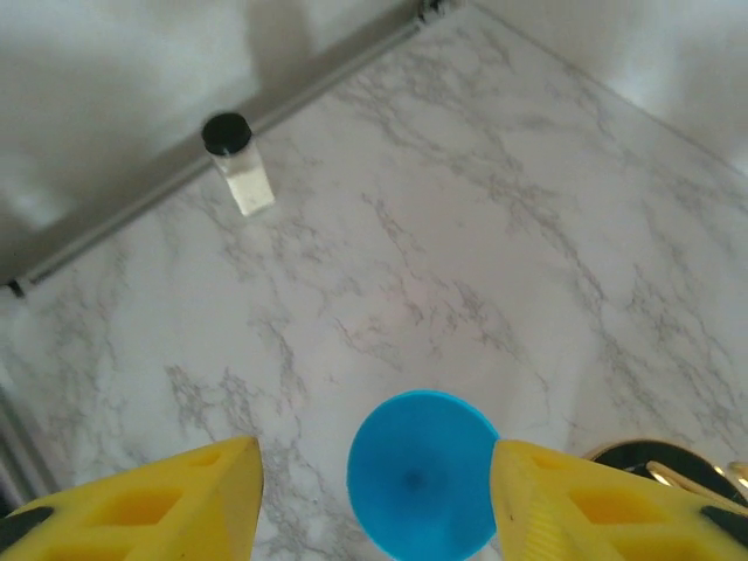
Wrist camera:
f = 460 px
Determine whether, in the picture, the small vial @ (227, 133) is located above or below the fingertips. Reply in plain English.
The small vial @ (227, 133) appears above the fingertips in the picture.
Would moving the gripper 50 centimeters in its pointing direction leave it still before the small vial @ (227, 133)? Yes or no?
no
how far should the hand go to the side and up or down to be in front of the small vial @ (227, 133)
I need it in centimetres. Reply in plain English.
Move 13.4 centimeters left and 2.4 centimeters up to align with the small vial @ (227, 133).
